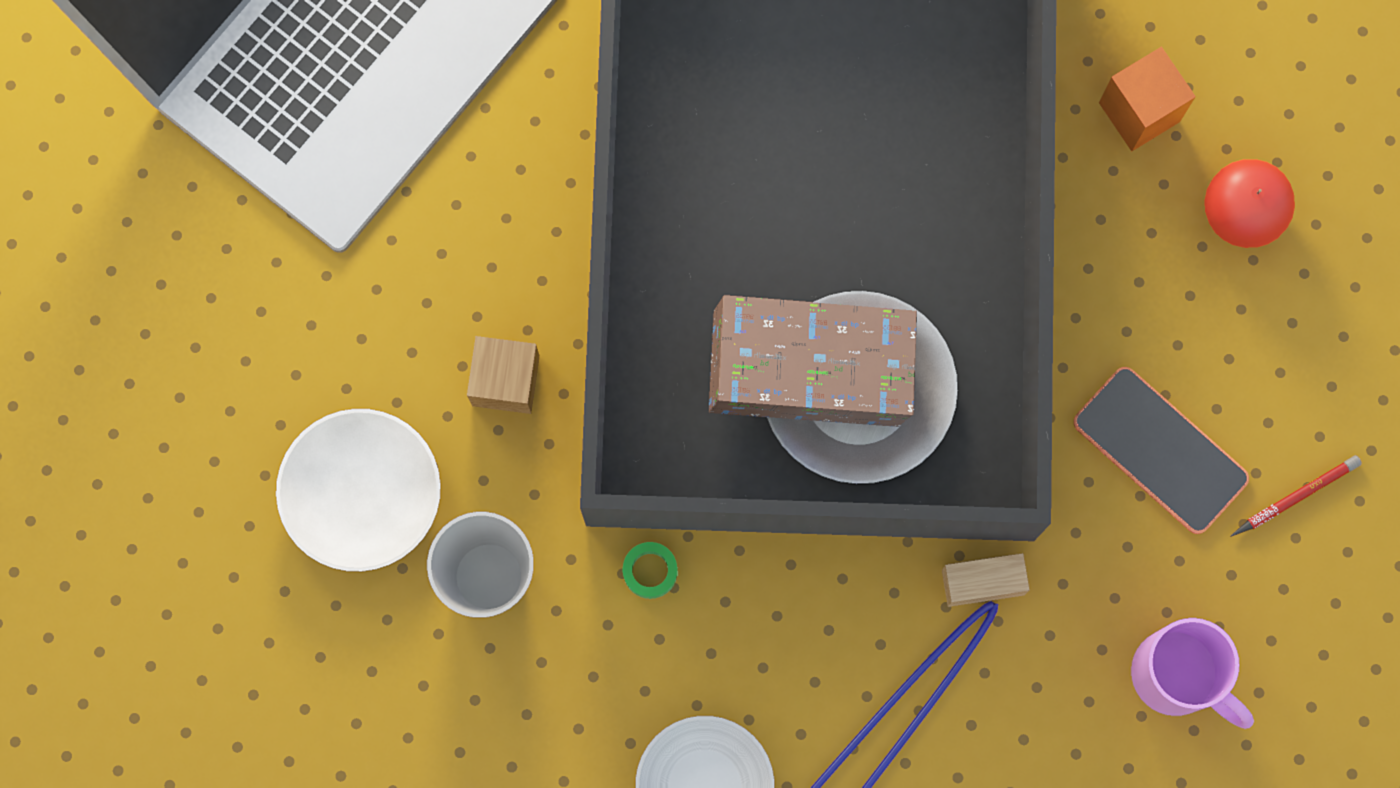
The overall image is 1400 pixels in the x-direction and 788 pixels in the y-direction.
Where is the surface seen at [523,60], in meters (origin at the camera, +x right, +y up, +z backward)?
(-0.163, 0.307, -2.491)

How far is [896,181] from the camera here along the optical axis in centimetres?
246.6

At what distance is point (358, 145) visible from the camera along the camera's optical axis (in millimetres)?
2464

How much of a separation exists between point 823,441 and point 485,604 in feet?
1.096

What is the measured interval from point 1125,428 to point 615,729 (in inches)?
20.79

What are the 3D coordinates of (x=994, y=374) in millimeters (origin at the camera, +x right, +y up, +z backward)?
(265, 18, -2434)

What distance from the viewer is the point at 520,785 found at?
7.780 ft

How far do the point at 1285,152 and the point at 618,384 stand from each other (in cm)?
64.7

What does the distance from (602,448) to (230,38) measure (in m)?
0.513

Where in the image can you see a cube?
(503, 375)

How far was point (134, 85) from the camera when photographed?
95.81 inches

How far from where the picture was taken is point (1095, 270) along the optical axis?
2.454 metres

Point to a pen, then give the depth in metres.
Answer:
(1299, 495), 2.406 metres

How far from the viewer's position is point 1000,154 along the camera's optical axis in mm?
2470

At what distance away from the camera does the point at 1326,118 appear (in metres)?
2.479

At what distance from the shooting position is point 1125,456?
7.921ft
